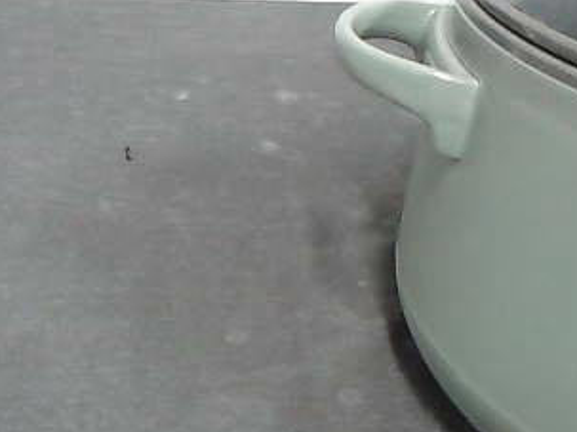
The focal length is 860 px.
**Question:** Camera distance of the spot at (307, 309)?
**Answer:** Approx. 0.355 m.

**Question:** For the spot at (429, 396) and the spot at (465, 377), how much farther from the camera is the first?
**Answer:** Approx. 0.045 m.

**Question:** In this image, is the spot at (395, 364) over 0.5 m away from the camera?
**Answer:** No.

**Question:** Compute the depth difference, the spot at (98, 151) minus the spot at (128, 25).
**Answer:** Approx. -0.183 m.

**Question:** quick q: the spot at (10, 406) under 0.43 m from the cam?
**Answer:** Yes.

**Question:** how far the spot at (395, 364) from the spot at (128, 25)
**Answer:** Approx. 0.413 m.

